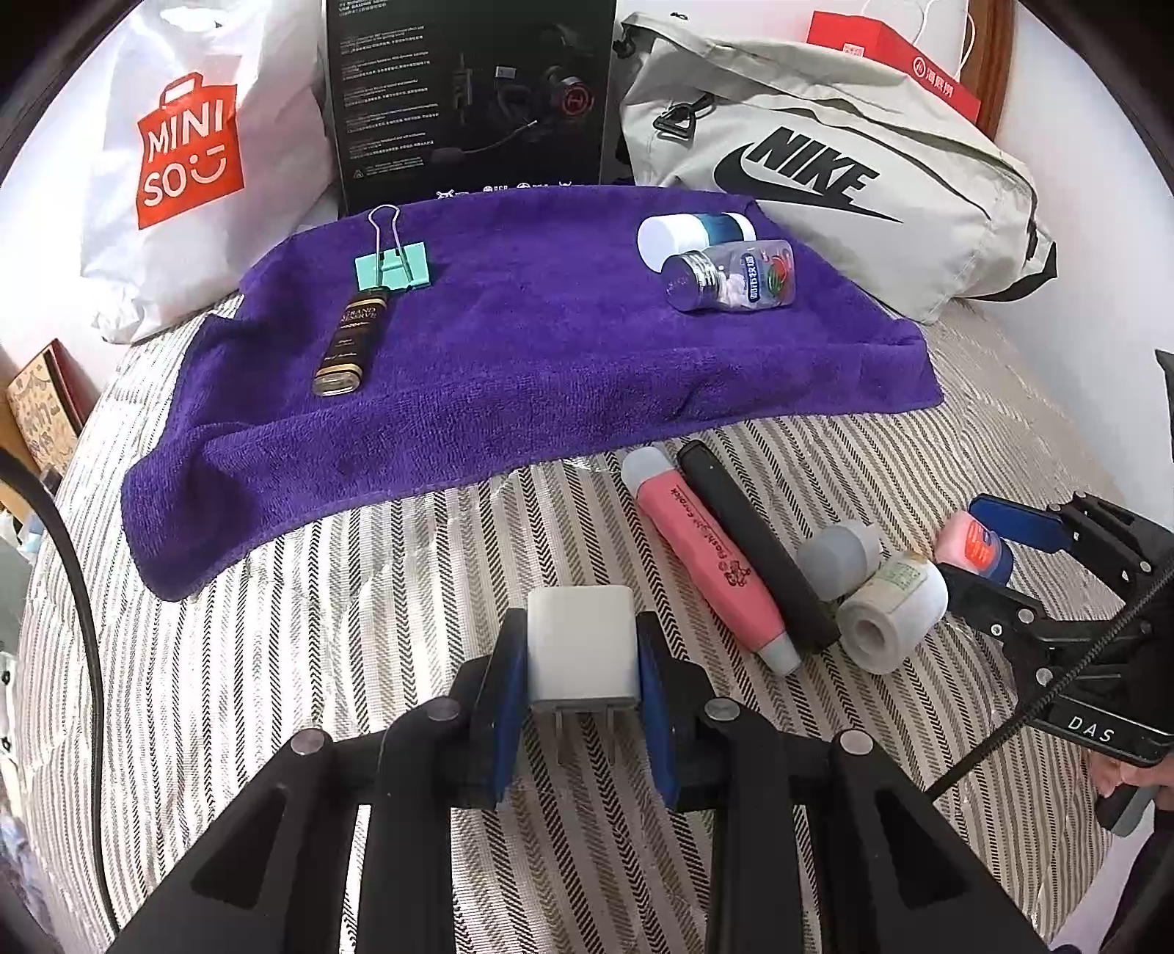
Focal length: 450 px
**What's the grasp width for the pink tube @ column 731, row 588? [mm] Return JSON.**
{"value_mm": 17}

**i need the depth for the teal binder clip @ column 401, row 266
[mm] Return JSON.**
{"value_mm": 213}

